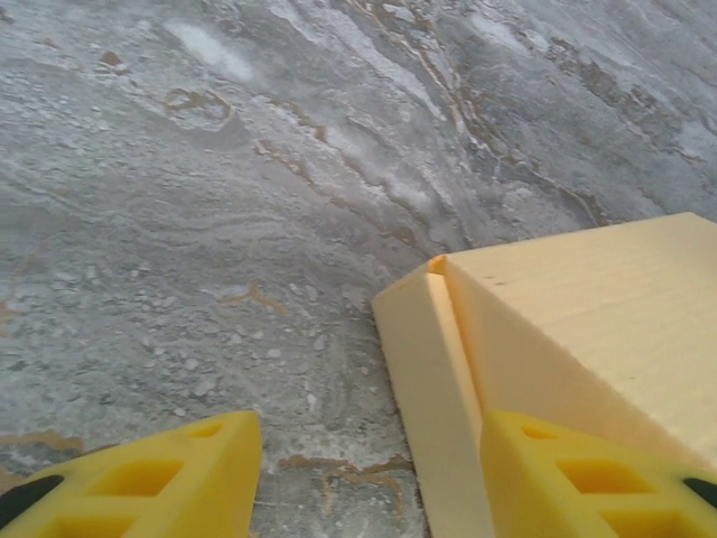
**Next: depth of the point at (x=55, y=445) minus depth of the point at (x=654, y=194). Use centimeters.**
-14.9 cm

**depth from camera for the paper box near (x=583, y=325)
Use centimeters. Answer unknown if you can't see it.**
10.5 cm

